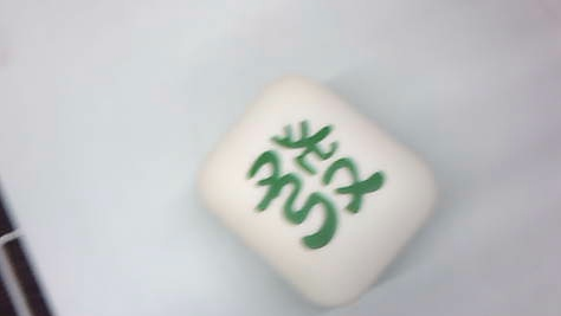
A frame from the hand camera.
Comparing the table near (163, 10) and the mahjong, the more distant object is the table.
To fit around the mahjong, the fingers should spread 9.6 cm.
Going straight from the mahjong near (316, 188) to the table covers 17.2 cm.
